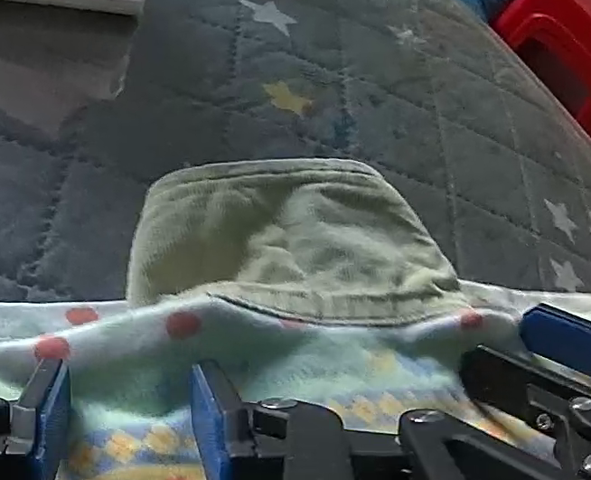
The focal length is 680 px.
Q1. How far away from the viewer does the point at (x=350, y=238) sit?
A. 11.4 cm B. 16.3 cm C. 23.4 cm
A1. C

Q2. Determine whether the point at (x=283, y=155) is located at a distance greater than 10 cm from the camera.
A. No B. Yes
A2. B

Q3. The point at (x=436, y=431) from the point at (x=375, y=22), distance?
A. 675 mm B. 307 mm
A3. B

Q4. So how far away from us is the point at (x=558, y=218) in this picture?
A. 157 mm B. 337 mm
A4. B

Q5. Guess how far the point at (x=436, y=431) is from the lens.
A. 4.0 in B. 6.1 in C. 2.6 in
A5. A

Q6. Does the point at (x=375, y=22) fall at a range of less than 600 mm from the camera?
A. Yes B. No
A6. A

